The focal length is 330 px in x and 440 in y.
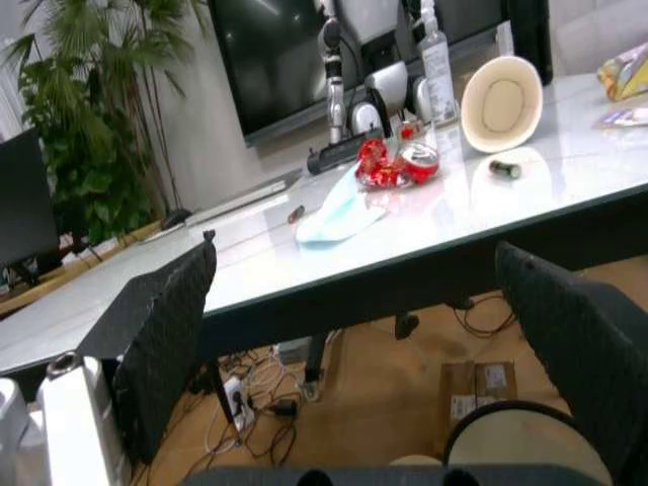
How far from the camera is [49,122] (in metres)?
2.262

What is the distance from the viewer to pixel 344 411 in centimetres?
137.3

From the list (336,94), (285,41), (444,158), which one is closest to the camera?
(444,158)

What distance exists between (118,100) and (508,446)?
292.2cm

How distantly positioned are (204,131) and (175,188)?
0.443 metres

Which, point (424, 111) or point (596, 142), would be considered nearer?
point (596, 142)

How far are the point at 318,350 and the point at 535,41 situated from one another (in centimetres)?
116.5

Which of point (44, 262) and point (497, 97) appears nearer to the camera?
point (497, 97)

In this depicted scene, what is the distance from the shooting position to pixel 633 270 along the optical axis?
1427mm

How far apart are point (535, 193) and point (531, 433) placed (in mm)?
441

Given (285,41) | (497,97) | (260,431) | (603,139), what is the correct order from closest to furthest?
(603,139)
(497,97)
(260,431)
(285,41)

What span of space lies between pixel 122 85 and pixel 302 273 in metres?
2.770

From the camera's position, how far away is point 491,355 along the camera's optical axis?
1349mm

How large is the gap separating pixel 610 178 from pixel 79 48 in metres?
2.511

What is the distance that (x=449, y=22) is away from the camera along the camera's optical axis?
2136mm

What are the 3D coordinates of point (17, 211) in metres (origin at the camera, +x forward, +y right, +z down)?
(1.295, -1.230, -0.102)

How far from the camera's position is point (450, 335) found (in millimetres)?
1535

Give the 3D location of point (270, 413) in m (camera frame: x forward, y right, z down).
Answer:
(1.506, -0.241, 0.584)

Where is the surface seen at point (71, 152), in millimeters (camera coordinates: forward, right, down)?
(2307, -1803, -497)

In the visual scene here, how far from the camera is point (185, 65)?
269.4cm

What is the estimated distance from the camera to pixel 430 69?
0.750 meters

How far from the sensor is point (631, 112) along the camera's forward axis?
334 millimetres

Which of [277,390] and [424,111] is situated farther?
[277,390]
